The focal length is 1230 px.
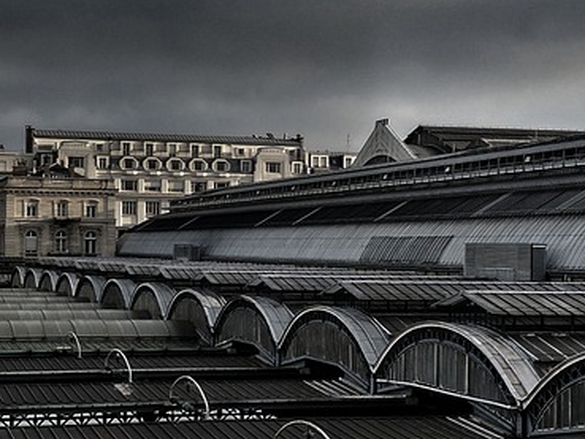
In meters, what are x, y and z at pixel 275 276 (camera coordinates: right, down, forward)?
(-0.85, 2.77, 59.46)

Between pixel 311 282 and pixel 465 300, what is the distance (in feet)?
59.4

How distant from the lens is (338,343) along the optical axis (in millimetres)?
45697

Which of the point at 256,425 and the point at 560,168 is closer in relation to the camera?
the point at 256,425

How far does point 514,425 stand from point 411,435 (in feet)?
9.57

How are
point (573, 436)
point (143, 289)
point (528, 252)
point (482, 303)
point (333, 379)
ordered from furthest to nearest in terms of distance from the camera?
point (143, 289) → point (528, 252) → point (333, 379) → point (482, 303) → point (573, 436)

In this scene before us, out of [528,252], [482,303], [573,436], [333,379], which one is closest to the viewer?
[573,436]

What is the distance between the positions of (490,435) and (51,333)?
37444mm

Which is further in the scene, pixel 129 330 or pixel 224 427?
pixel 129 330

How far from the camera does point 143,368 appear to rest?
51599mm

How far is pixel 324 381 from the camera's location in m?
46.1

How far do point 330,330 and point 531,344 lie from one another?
11.5 meters

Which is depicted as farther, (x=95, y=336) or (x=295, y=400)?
(x=95, y=336)

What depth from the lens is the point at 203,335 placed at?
64.2 meters

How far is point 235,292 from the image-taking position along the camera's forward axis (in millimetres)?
64824

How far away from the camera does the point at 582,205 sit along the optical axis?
68.4 meters

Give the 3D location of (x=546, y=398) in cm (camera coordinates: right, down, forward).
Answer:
(666, 471, 3208)

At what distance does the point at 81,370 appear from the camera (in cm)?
5251

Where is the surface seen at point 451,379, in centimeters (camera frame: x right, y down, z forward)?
(484, 489, 3734)

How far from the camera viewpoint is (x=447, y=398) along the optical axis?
39445 mm

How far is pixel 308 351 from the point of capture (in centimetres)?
4860

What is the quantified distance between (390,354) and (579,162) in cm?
3864

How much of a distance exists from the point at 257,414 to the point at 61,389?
355 inches
